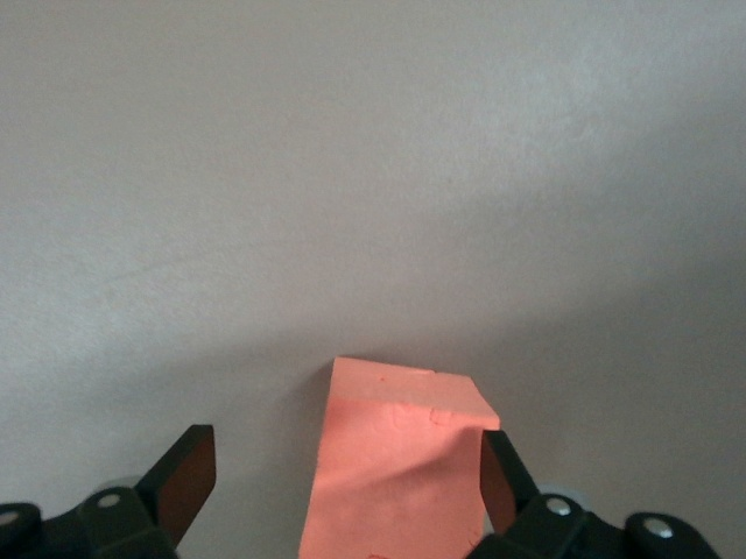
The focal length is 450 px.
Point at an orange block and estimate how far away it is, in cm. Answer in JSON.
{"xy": [394, 495], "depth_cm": 15.0}
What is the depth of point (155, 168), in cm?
20.1
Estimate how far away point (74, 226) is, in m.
0.203
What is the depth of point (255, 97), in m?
0.200
